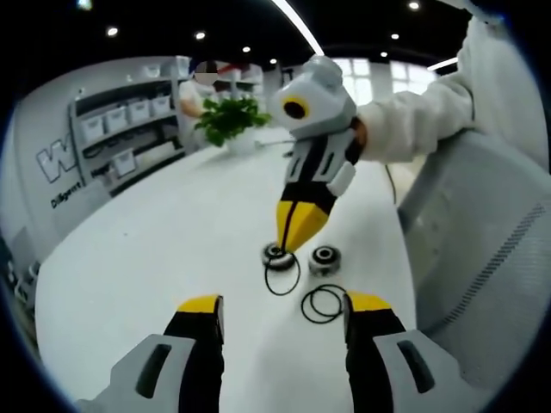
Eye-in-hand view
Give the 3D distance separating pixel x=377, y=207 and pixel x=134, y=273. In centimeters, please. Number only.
46.1

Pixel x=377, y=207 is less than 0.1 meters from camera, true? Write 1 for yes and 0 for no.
0

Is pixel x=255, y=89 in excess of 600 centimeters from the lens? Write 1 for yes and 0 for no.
0

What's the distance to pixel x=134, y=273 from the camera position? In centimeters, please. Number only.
23.1

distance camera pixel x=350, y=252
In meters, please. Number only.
0.234

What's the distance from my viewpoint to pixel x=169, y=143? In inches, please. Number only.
83.8

